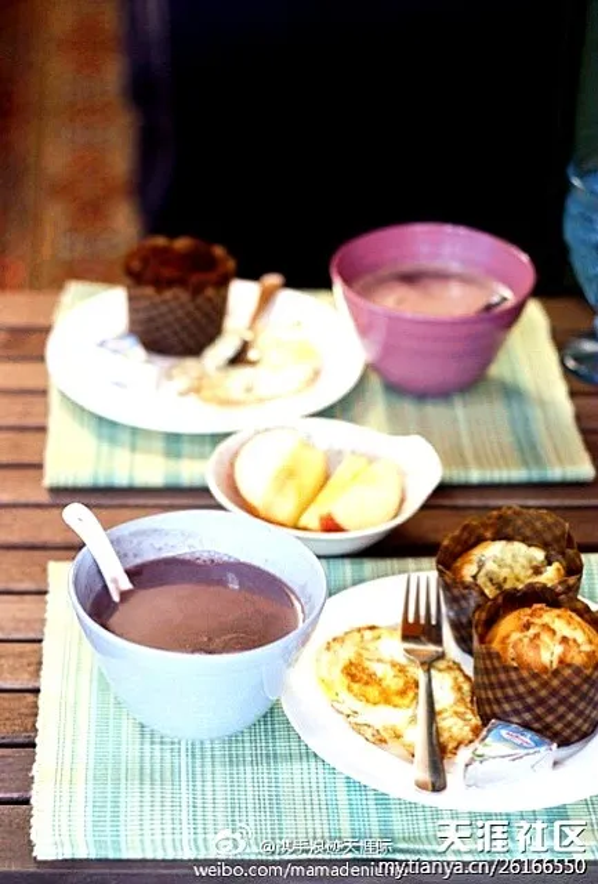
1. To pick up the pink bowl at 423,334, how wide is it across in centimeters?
14 centimetres
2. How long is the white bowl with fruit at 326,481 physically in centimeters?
15 centimetres
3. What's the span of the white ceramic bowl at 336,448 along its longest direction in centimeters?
16 centimetres
